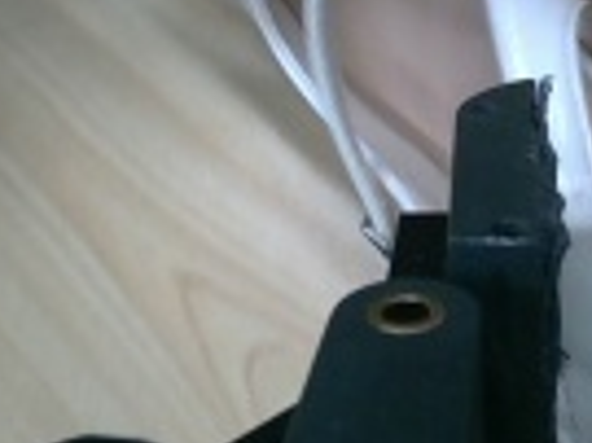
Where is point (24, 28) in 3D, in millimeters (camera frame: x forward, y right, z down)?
(311, -81, -60)

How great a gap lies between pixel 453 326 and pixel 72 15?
0.260 m

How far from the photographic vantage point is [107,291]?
0.260 metres

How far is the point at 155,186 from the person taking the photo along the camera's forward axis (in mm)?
268

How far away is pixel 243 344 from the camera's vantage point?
0.787 feet

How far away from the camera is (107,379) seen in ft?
0.819

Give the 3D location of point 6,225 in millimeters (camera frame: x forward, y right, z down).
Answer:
(281, -75, 0)

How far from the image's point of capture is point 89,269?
265 mm

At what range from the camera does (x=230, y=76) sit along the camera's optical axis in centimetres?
27.4

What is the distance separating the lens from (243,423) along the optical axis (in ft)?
0.760

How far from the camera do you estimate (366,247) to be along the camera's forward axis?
9.36 inches

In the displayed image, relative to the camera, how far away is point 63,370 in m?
0.255

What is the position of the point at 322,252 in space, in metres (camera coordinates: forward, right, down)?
(0.242, 0.007, 0.007)
